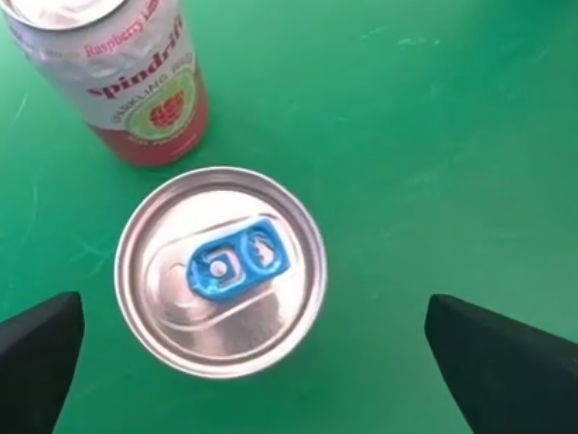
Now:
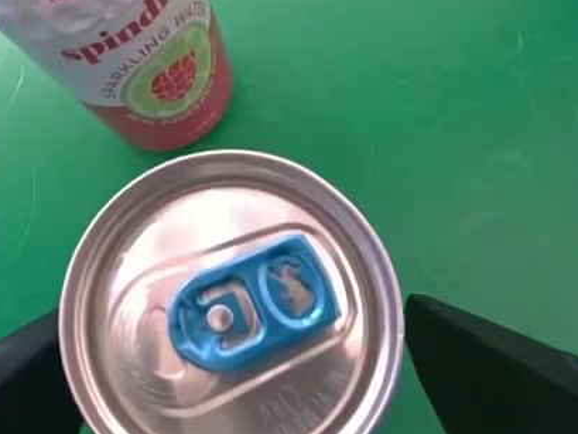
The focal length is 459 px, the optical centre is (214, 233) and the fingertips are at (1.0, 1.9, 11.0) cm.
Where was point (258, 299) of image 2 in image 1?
[241, 257]
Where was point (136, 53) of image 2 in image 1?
[142, 91]
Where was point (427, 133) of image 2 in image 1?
[361, 159]
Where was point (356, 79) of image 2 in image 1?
[307, 114]
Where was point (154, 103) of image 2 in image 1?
[150, 128]
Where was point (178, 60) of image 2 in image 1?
[171, 96]
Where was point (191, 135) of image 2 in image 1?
[175, 153]
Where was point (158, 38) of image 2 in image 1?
[159, 81]
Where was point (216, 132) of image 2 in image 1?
[196, 151]
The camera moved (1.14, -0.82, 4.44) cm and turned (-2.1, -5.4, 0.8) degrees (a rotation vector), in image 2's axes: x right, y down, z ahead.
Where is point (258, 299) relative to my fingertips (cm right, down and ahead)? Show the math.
Match in image 1: (241, 257)
Lens distortion: small
Without the rotation = (241, 257) rotated by (2.1, 5.4, -0.8) degrees = (285, 240)
Shift in y = 240 - 299 = -59 px
Pixels from centre = 240 - 233 = 7 px
Depth = (focal length * move down - pixels from centre * move ahead) / shift = (459 * (-0.82) - 7 * 4.44) / (-59) = (-376.38 - 31.08) / (-59) = -407.46 / (-59) = 6.9 cm
Right of the camera = (x - centre x) * depth / focal length = (258 - 214) * 6.9 / 459 = 0.7 cm
Down from the camera = (y - centre y) * depth / focal length = (299 - 233) * 6.9 / 459 = 1.0 cm
Offset = (right, down, depth) - fingertips = (0.7, 1.0, 6.9) - (1.0, 1.9, 11.0) = (-0.3, -0.9, -4.1) cm
Is that point where the fingertips would close? no
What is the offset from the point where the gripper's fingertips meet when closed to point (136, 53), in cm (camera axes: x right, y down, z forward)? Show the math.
Match in image 1: (142, 91)
Lens distortion: small
Without the rotation = (142, 91) rotated by (2.1, 5.4, -0.8) degrees = (183, 75)
Shift in x = 183 - 136 = 47 px
Pixels from centre = 183 - 214 = -31 px
Depth = (focal length * move right - pixels from centre * move ahead) / shift = (459 * 1.14 - (-31) * 4.44) / 47 = (523.26 - (-137.64)) / 47 = 660.9 / 47 = 14.1 cm
Right of the camera = (x - centre x) * depth / focal length = (136 - 214) * 14.1 / 459 = -2.4 cm
Down from the camera = (y - centre y) * depth / focal length = (53 - 233) * 14.1 / 459 = -5.5 cm
Offset = (right, down, depth) - fingertips = (-2.4, -5.5, 14.1) - (1.0, 1.9, 11.0) = (-3.4, -7.4, 3.1) cm
Is that point where the fingertips would close? no
